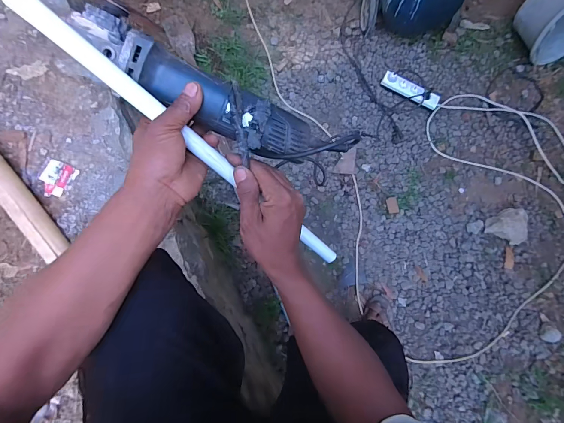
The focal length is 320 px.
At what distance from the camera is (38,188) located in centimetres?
75.5

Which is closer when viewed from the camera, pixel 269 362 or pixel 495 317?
pixel 269 362

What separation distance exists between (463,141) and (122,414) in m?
1.388

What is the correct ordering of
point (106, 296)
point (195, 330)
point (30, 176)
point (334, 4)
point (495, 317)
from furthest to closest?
point (334, 4)
point (495, 317)
point (30, 176)
point (195, 330)
point (106, 296)

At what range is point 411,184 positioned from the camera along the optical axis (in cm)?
124.9

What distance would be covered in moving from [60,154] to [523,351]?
153.1cm

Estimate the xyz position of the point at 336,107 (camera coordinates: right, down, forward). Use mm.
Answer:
(222, -414, 1260)

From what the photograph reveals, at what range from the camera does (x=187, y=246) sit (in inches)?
30.72

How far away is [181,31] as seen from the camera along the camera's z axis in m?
1.254

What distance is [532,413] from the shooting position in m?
1.041

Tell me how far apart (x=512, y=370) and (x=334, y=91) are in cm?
121.0

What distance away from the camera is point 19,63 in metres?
0.798

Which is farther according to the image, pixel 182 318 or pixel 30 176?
pixel 30 176

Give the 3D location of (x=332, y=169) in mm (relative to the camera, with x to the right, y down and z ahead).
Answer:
(199, -163, 1225)

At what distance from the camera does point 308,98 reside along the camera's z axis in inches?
50.16

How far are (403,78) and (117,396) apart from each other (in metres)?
1.323

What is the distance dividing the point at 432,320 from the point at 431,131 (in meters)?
0.733

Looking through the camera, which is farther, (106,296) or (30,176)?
(30,176)

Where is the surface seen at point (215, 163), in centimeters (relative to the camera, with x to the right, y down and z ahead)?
(-7.6, -5.5, 37.3)

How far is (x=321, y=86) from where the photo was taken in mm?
1284

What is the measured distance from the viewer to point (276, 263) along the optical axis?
364 millimetres

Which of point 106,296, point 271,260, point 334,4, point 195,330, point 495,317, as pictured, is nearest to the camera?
point 106,296

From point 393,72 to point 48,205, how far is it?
1.187m
